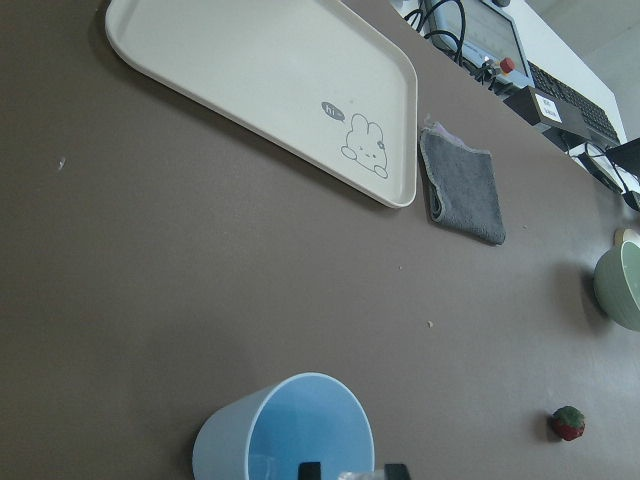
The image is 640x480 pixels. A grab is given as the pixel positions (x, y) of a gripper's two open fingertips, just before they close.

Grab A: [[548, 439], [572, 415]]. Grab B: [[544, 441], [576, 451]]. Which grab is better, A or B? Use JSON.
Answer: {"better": "A", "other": "slips"}

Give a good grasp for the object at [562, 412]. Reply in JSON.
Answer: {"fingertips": [[548, 390], [571, 459]]}

